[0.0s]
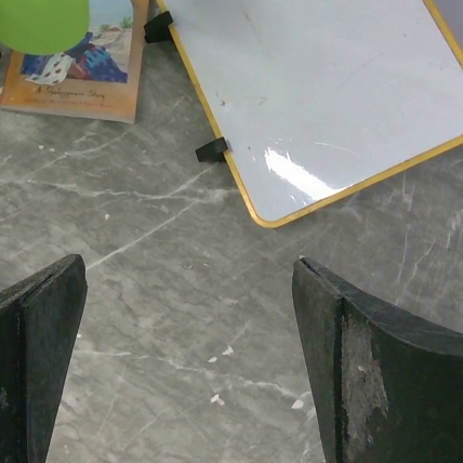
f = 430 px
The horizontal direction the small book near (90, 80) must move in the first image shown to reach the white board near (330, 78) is right.
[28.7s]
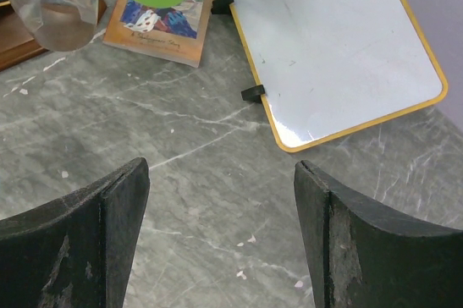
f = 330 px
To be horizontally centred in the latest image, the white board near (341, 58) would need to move left.
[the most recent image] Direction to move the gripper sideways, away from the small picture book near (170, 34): right.
